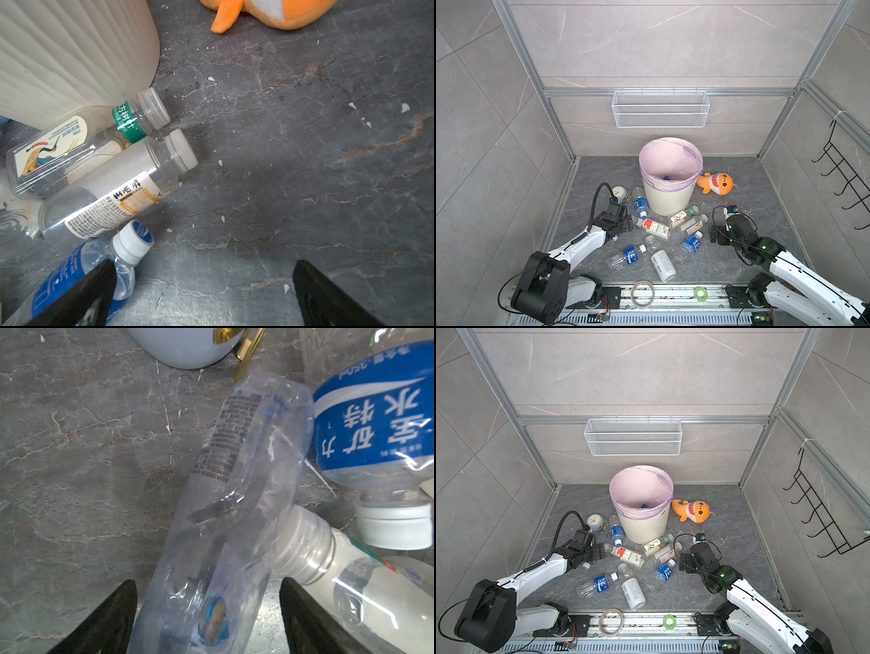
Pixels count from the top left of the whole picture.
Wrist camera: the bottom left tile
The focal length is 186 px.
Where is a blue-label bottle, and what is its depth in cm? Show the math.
Location: (386, 414)
Edges: (382, 351), (410, 550)
Apparent size = sqrt((410 - 382)^2 + (550 - 351)^2) = 201 px
Real size: about 9.2 cm
Distance from the camera = focal length * real size / apparent size = 186 * 9.2 / 201 = 8.5 cm
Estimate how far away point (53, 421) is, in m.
0.123
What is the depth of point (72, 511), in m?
0.122
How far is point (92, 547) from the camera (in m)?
0.122
